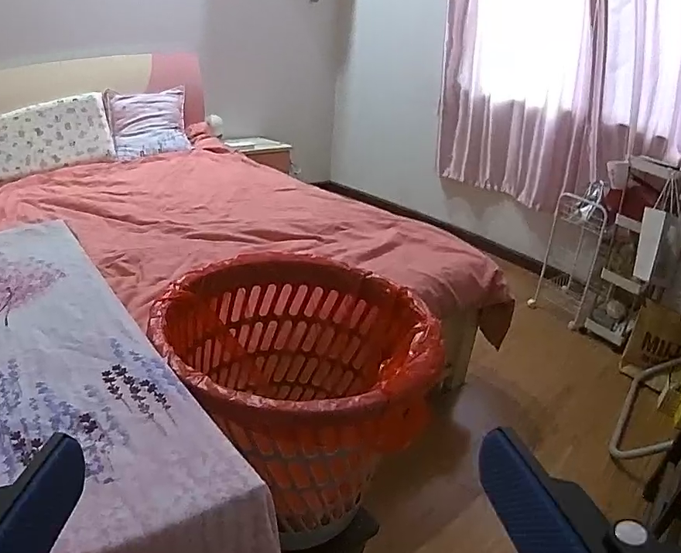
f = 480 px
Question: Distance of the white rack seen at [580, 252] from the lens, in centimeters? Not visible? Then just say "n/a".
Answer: 227 centimetres.

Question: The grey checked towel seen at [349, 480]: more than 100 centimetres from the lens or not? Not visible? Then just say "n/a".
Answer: n/a

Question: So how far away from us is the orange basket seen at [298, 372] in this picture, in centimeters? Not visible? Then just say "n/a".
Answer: 62 centimetres or so.

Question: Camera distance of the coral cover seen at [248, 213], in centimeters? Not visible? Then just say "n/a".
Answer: Estimated at 154 centimetres.

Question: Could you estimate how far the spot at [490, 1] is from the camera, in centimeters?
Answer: 226 centimetres or so.

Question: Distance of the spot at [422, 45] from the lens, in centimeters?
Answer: Approximately 274 centimetres.

